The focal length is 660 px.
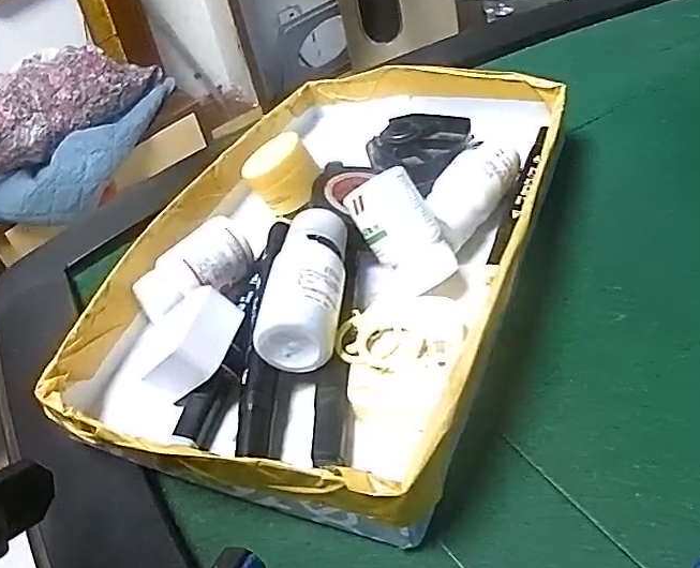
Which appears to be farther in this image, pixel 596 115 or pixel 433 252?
pixel 596 115

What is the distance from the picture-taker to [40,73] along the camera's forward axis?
1.452 meters

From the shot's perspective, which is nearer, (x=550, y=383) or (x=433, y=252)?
(x=550, y=383)

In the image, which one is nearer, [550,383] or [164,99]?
[550,383]

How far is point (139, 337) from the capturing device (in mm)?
323

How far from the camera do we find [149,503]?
255 millimetres

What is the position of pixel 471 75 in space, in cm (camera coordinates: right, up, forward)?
(6.9, 12.9, 38.6)

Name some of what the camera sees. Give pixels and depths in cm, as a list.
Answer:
- yellow-rimmed shallow box [125,348]: 31.8 cm
- yellow-capped jar [278,168]: 35.2 cm

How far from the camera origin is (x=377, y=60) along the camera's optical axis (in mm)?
1906

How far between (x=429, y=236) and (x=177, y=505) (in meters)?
0.159

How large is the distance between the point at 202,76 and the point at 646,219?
6.118 ft

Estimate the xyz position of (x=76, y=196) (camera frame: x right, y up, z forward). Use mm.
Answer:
(-636, 217, 1428)

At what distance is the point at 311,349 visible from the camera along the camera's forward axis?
0.861ft

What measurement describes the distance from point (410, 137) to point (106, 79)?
1.420 meters

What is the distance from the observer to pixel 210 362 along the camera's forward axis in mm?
262

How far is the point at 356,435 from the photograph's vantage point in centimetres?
25.5

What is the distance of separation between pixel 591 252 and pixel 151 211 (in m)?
0.279

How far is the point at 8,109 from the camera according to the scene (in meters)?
1.353
